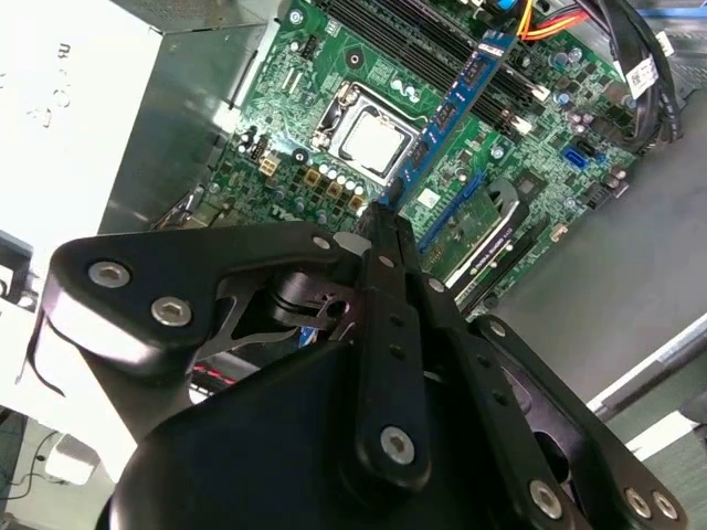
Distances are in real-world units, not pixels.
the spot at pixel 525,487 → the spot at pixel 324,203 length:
27.8cm
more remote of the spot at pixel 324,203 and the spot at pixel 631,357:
the spot at pixel 324,203
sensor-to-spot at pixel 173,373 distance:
7.3cm
